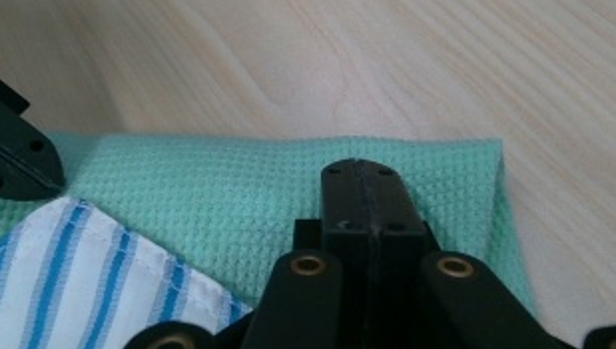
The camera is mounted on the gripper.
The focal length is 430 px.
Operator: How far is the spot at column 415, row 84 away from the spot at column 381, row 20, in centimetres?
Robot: 2.9 cm
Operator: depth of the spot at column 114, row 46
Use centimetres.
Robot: 15.4 cm
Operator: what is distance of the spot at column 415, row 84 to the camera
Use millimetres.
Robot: 139 mm
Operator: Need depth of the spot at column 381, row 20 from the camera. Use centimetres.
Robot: 15.0 cm
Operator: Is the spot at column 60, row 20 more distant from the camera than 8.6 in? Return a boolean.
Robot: false
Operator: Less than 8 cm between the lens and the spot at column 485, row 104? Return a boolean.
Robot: false
